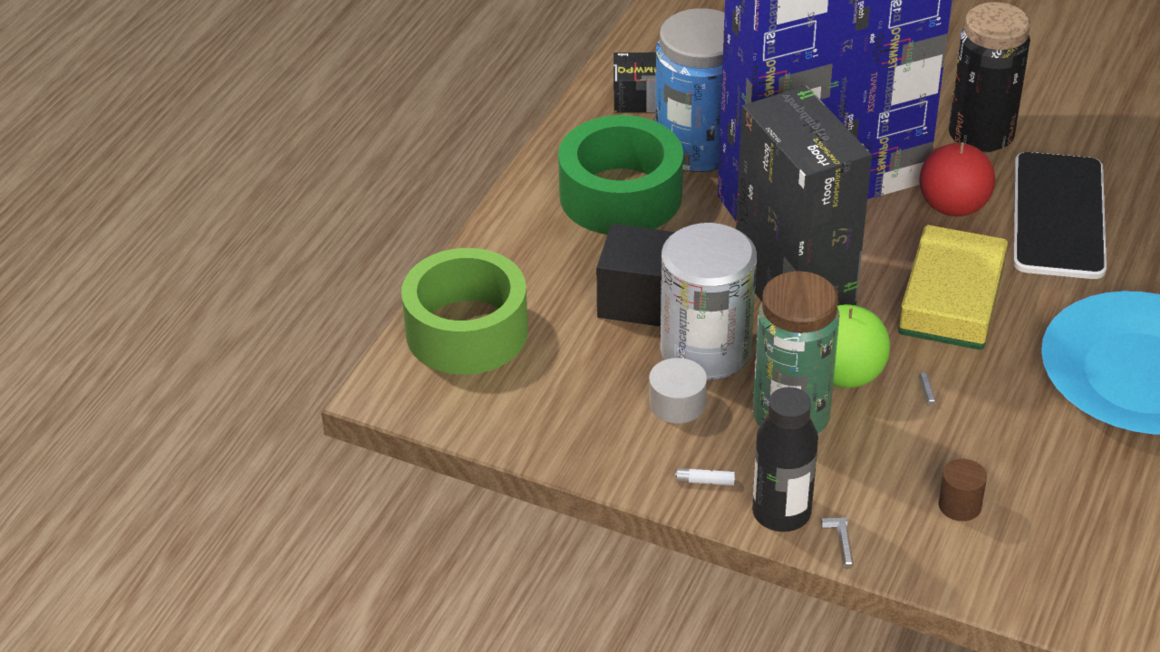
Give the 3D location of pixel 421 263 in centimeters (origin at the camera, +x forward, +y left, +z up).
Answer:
(167.6, 13.0, 5.2)

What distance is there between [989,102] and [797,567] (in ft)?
1.714

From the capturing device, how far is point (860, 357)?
1588mm

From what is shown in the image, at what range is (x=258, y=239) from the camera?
3007mm

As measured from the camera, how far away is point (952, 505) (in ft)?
4.979

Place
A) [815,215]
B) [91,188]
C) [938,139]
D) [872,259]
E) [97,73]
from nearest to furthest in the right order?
[815,215], [872,259], [938,139], [91,188], [97,73]

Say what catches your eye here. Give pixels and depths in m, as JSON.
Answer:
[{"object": "cylinder", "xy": [962, 490], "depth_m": 1.502}, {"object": "hex key", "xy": [842, 538], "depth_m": 1.506}]

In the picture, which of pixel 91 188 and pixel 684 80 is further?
pixel 91 188

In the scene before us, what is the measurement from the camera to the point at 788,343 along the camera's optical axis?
151.3 cm

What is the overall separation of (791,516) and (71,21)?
2.262 metres

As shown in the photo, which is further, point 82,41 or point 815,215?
point 82,41

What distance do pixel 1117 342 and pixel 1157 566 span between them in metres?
0.233

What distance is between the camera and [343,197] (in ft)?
10.084

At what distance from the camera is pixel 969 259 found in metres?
1.692

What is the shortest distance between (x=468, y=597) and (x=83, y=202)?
0.984 meters

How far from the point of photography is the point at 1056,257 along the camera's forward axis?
172.8cm

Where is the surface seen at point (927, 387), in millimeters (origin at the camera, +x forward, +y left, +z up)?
(1619, -276, -49)

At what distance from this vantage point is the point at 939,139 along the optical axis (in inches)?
73.30
